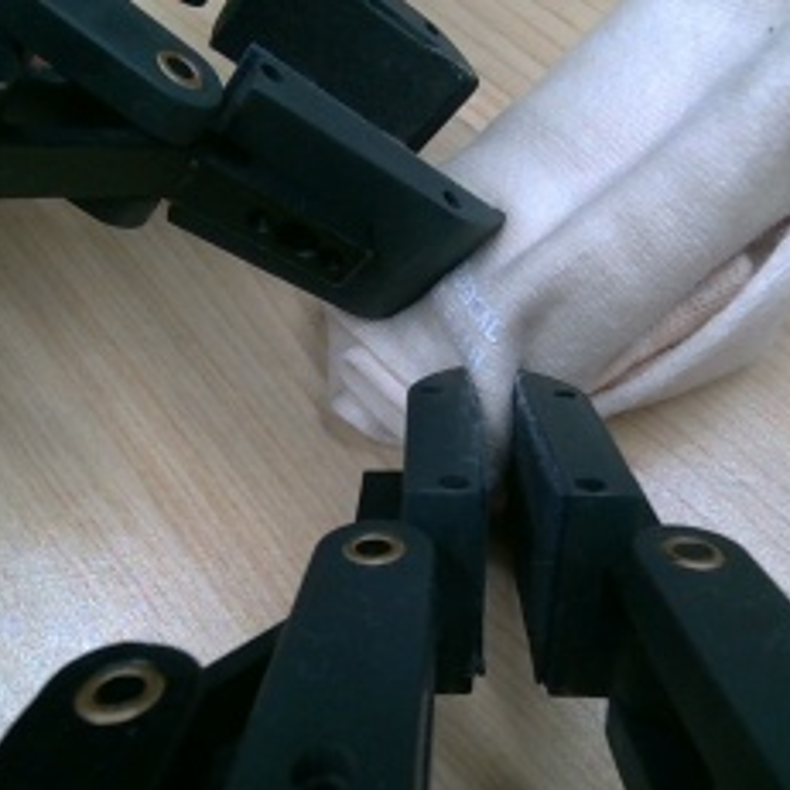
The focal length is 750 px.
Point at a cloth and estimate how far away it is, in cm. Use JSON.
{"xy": [668, 162], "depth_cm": 9.5}
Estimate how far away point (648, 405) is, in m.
0.117
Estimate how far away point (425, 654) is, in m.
0.055
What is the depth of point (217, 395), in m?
0.122
